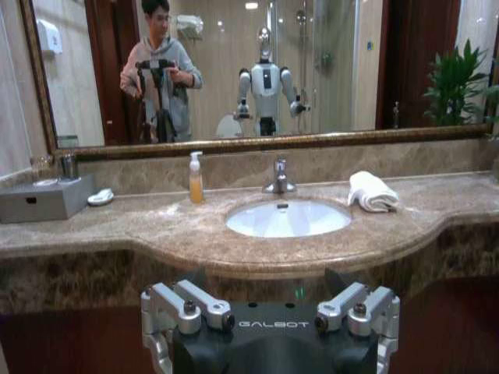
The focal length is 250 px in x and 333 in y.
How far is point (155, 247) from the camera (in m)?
0.735
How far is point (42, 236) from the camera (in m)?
0.829
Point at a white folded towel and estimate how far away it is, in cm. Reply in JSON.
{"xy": [372, 192], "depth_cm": 85.0}
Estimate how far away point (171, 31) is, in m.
2.352
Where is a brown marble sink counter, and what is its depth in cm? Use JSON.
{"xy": [140, 234], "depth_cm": 80.3}
